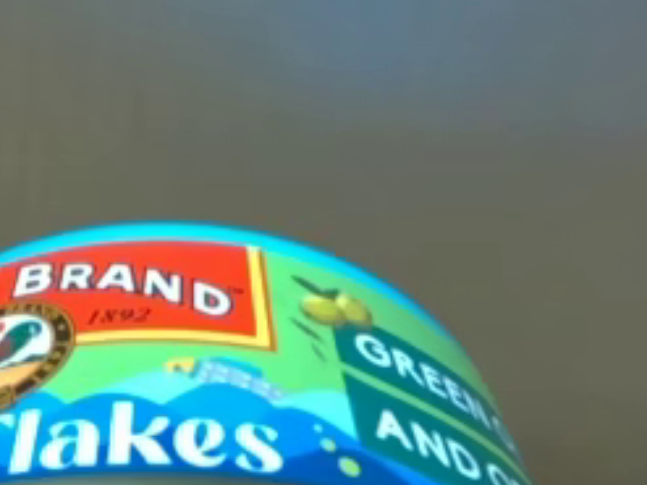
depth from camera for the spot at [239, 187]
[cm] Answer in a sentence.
From the viewpoint of this photo, the spot at [239, 187] is 18.7 centimetres away.
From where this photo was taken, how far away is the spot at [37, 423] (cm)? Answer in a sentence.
The distance from the camera to the spot at [37, 423] is 5.9 centimetres.
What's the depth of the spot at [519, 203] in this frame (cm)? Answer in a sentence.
The estimated depth of the spot at [519, 203] from the camera is 18.1 centimetres.
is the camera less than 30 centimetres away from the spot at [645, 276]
Yes
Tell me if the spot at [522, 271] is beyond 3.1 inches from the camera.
Yes
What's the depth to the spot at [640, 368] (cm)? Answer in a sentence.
The camera sees the spot at [640, 368] at a depth of 19.8 centimetres.
